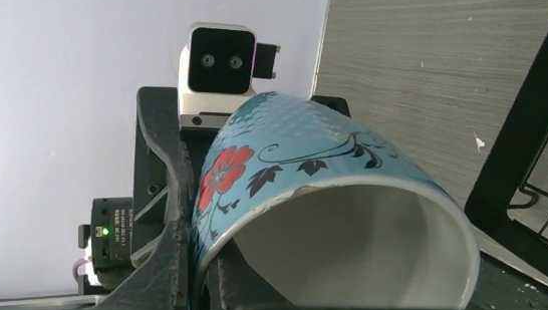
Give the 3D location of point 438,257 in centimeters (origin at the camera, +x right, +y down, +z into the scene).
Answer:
(5.1, 3.2, 14.2)

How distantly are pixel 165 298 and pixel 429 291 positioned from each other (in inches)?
3.77

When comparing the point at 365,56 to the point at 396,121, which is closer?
the point at 396,121

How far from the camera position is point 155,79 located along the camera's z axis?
0.698 metres

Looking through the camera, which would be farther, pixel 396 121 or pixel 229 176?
pixel 396 121

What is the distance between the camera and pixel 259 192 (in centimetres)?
11.1

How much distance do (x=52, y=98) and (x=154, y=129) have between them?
20.23 inches

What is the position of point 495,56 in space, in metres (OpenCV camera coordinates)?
(0.208, -0.092, 0.453)

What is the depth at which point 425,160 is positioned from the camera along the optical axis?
1.717ft

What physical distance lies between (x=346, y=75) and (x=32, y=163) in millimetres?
502

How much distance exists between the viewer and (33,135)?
63.7 centimetres

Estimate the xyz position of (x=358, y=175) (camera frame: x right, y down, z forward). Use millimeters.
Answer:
(20, 5, 109)

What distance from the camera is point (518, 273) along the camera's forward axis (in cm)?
41.8

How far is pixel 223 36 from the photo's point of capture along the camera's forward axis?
10.69 inches

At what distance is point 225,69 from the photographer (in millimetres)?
278

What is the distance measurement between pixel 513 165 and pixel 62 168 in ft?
1.994

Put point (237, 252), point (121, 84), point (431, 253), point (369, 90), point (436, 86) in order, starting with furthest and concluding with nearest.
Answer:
point (121, 84), point (369, 90), point (436, 86), point (431, 253), point (237, 252)

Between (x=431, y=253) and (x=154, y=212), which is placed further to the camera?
(x=154, y=212)

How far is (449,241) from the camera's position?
0.135 meters

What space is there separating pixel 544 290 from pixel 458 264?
329mm

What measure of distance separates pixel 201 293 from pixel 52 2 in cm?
63.6

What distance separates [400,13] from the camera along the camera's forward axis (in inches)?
22.41

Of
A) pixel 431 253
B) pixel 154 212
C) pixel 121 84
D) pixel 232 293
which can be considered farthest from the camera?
pixel 121 84
